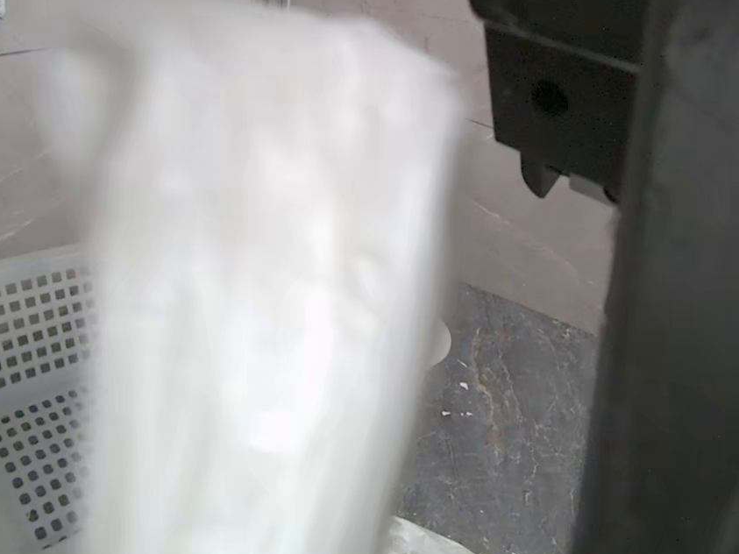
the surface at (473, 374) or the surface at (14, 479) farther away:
surface at (473, 374)
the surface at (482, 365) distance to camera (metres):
0.642
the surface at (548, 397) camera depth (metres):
0.616
